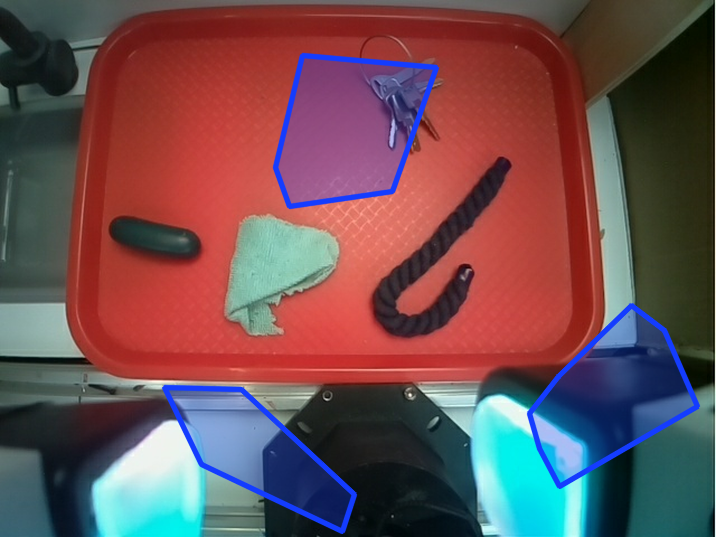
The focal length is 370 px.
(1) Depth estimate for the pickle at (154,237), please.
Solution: Depth: 0.274 m.
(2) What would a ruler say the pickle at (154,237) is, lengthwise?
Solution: Approximately 0.073 m.
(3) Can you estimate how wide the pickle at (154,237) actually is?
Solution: Roughly 0.022 m.
